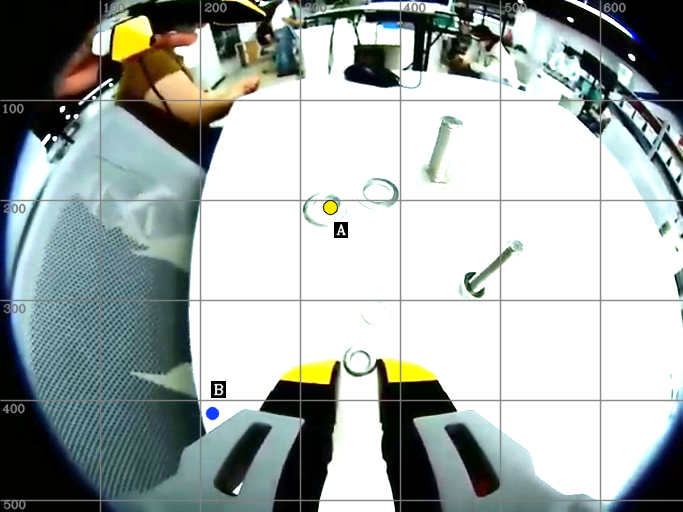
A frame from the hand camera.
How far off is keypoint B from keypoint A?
180 mm.
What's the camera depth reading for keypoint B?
106 mm.
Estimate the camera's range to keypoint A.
178 mm.
